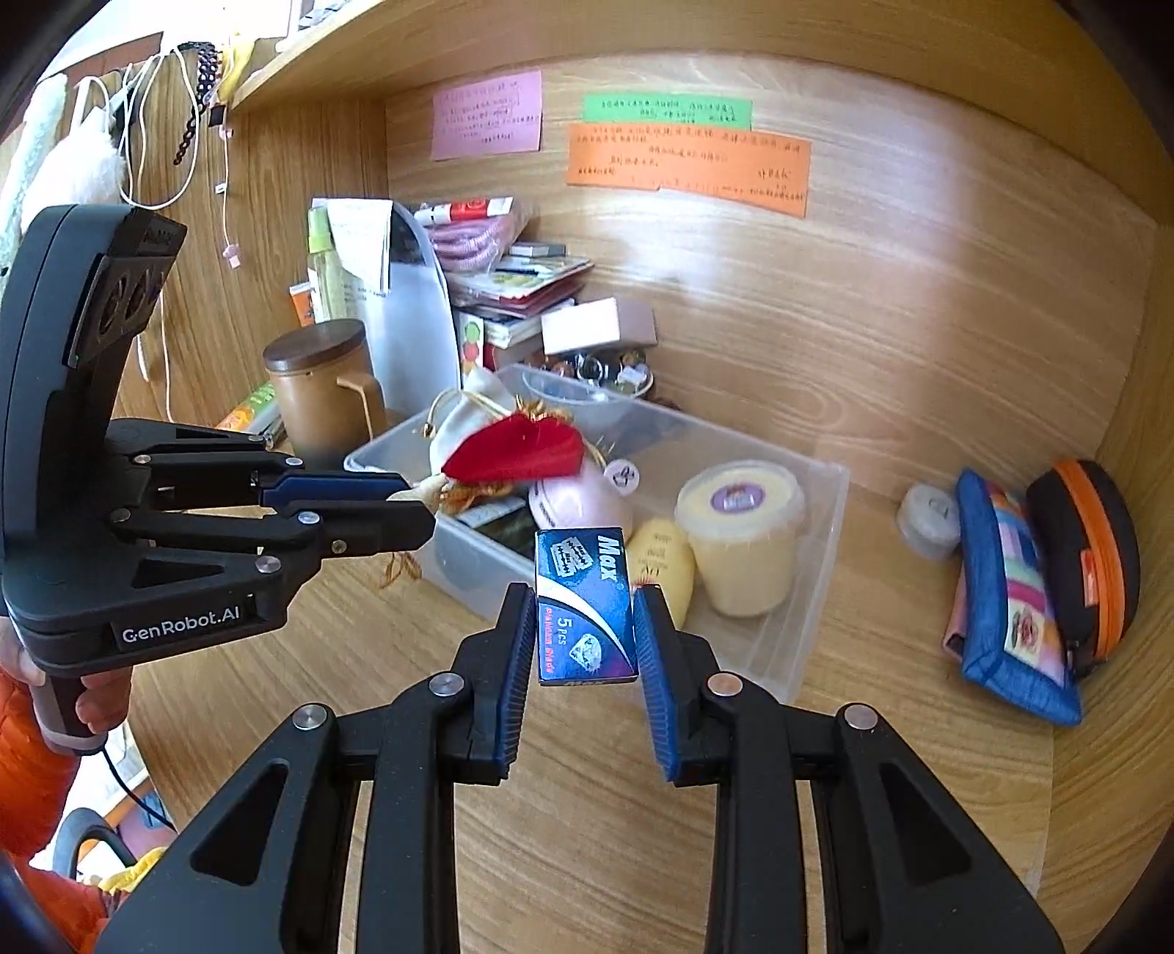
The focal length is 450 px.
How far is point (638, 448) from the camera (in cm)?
31.9
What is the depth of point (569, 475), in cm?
24.3
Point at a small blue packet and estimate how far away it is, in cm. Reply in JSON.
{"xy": [580, 568], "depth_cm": 13.0}
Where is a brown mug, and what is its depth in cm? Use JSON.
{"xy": [328, 389], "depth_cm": 29.4}
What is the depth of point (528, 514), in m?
0.26
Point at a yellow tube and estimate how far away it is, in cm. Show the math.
Position in the image: (658, 548)
Edge pixels: (633, 536), (692, 590)
Apparent size = √((692 - 633)² + (590 - 536)²) = 80 px
Actual size ≈ 4.6 cm
Depth = focal length × actual size / apparent size = 450 × 4.6 / 80 = 25.9 cm
